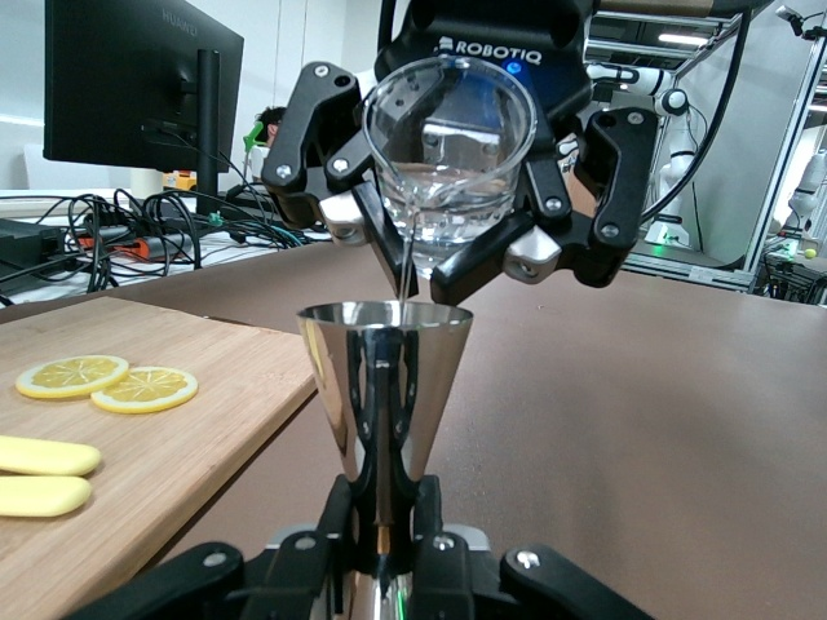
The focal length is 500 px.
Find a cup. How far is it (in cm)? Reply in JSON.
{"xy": [449, 122], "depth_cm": 18.7}
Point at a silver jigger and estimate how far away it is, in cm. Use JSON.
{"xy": [383, 364], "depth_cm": 10.6}
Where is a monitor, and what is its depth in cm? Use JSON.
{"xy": [142, 71], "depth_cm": 87.5}
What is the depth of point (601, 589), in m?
0.099
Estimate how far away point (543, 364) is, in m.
0.519
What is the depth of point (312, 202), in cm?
21.3
